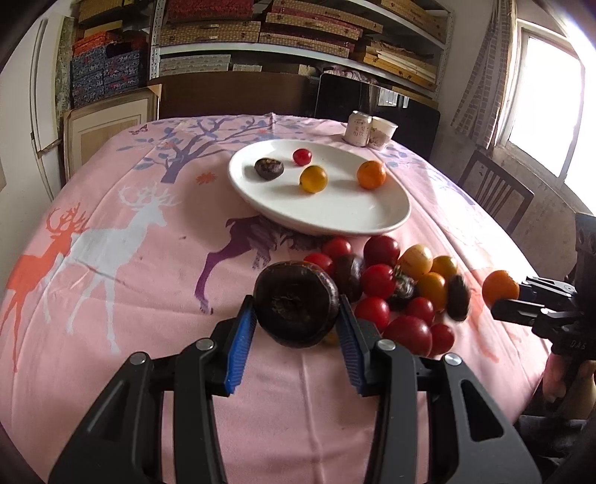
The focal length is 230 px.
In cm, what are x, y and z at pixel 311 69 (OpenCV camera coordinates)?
(10.1, -107.3, 109.6)

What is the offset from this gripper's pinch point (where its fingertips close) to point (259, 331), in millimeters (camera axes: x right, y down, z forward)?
(-26, 30, 32)

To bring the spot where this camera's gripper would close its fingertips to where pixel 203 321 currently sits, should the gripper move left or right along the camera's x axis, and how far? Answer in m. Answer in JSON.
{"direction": "left", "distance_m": 0.070}

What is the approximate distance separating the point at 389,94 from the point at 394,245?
138.0 centimetres

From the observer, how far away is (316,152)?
1.305 feet

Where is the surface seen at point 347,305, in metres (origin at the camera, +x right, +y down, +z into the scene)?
(0.025, 0.029, 0.105)

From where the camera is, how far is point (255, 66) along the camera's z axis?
0.98m

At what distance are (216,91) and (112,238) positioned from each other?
44.75 inches

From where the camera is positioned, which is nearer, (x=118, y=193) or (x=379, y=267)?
(x=379, y=267)

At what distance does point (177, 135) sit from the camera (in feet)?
1.45

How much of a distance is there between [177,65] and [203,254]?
127.2cm

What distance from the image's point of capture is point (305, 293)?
4.12 inches

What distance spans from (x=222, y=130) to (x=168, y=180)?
27.8cm

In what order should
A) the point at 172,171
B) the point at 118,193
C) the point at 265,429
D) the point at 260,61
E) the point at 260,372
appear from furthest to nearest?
1. the point at 260,61
2. the point at 172,171
3. the point at 118,193
4. the point at 260,372
5. the point at 265,429

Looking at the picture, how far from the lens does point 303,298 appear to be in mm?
104

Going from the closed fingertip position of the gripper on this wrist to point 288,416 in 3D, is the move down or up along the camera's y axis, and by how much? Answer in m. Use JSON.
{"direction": "down", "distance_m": 0.075}

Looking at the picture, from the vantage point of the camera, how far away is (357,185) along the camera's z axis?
0.35 metres

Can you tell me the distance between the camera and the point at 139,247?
196mm

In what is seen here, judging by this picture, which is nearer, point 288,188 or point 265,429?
point 265,429

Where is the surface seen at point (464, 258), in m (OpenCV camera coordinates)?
(0.250, 0.020, 0.270)

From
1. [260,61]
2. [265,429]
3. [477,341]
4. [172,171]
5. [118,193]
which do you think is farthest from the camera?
[260,61]

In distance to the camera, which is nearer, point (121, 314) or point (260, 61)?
point (121, 314)

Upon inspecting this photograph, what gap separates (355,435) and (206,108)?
134.1cm

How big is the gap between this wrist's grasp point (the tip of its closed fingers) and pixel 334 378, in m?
0.07

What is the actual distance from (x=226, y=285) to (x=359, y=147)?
1.730 feet

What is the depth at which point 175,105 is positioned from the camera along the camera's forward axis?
93.1cm

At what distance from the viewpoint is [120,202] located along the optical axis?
23.8cm
